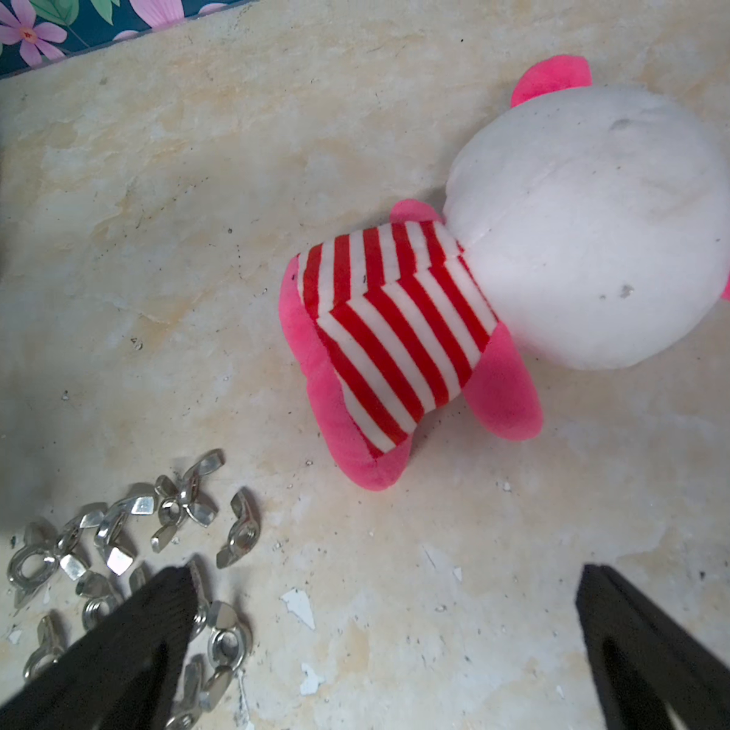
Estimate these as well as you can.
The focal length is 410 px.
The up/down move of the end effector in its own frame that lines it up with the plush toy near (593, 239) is 2.3 inches up.
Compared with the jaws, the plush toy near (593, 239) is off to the right.
